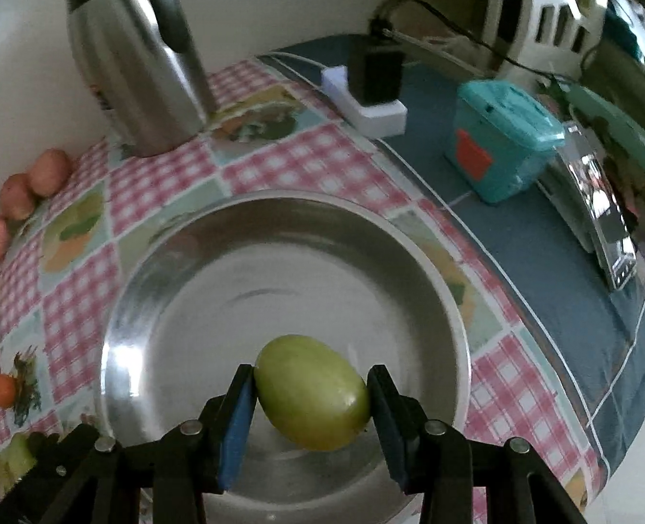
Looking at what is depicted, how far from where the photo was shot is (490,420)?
0.480 feet

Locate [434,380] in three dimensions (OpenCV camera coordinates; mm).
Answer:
(65, 66, 150)

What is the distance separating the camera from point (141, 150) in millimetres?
281

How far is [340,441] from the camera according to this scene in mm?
92

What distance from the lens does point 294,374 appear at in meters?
0.097

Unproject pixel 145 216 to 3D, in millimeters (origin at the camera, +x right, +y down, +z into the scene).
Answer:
(-166, -48, 242)

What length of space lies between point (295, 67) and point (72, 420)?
1.586 feet

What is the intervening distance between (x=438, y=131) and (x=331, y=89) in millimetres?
122

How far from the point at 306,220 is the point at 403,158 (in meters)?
0.120

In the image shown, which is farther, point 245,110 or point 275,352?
point 245,110

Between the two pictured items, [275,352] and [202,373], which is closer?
[275,352]

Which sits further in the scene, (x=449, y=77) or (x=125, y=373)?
(x=449, y=77)

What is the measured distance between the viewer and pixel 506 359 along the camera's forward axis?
0.543 ft

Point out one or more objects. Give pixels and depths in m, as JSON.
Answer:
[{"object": "green mango", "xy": [310, 390], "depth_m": 0.094}, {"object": "black plug", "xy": [369, 95], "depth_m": 0.236}, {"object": "teal box", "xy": [498, 134], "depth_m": 0.171}]

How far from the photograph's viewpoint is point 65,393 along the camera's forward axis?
0.167 metres

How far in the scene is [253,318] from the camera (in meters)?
0.192

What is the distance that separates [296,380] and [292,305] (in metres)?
0.100

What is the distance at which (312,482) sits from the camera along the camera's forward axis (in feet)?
0.458
